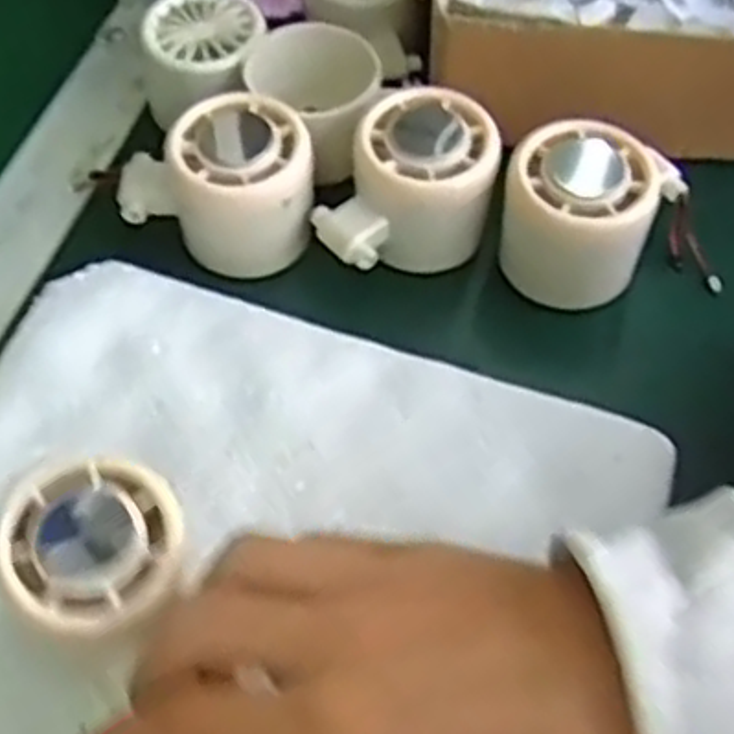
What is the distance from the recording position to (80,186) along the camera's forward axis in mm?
488

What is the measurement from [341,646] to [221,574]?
0.145ft

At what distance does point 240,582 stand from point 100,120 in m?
0.281

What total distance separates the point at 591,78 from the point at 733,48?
0.055 m

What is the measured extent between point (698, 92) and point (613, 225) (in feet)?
0.283

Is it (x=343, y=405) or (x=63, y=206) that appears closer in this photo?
(x=343, y=405)

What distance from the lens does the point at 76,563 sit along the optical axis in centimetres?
33.1

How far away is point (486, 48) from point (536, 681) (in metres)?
0.268

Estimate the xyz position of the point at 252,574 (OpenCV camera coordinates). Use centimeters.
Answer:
(-3.1, 5.6, 31.1)

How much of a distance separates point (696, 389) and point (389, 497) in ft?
0.462

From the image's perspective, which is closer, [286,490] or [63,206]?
[286,490]

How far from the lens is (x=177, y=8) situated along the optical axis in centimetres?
49.4

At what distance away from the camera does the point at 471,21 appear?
44.4 centimetres

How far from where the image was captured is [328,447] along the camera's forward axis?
0.416 m

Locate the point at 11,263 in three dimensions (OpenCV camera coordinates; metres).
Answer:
(-0.148, -0.043, 0.470)

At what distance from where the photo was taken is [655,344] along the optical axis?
0.467 meters

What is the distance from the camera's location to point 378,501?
0.402 m

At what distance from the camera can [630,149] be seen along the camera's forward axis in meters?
0.432

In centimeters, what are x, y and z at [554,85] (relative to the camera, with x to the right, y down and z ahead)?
(7.7, -11.6, 46.5)

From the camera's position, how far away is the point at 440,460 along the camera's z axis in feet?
1.347
